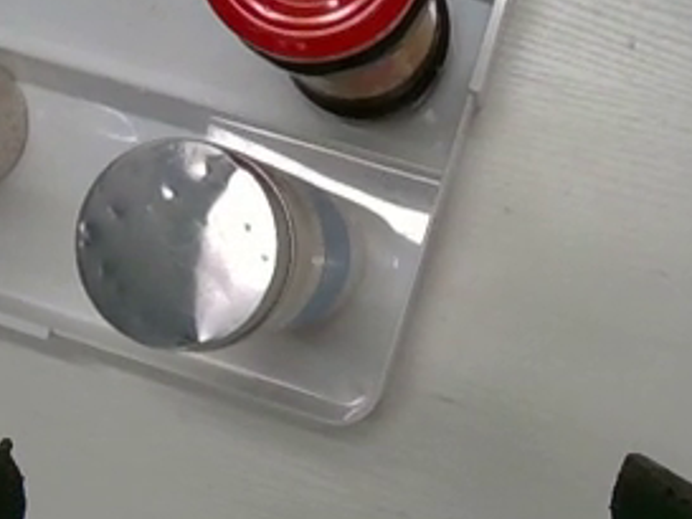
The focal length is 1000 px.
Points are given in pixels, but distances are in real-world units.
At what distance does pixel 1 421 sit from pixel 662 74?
317 millimetres

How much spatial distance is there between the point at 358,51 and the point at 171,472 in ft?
0.729

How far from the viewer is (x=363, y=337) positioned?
0.411 metres

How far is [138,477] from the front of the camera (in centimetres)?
42.9

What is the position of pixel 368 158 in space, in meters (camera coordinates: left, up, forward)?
(-0.009, 0.040, 0.410)

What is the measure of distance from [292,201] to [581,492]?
19.0 cm

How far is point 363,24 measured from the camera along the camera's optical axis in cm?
27.6

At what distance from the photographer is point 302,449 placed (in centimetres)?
41.7

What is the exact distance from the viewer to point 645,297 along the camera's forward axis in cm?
39.5

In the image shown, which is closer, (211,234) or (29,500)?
(211,234)

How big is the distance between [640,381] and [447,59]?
15.0 centimetres

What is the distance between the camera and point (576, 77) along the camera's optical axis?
0.403m

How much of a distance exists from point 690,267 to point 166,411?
0.742ft

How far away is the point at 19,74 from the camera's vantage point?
43.6 centimetres

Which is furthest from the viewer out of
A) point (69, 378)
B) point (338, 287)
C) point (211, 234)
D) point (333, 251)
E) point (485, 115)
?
point (69, 378)

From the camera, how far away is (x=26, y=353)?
43.9cm

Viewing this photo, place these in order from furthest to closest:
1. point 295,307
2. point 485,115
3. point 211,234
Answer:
point 485,115, point 295,307, point 211,234

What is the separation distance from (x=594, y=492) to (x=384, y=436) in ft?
0.292

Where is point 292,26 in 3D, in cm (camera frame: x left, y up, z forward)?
(1.4, 6.3, 27.9)

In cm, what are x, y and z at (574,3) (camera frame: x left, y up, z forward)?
(-9.1, 10.1, 40.4)

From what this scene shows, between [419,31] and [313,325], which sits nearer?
[419,31]

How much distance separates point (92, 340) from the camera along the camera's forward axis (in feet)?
1.407
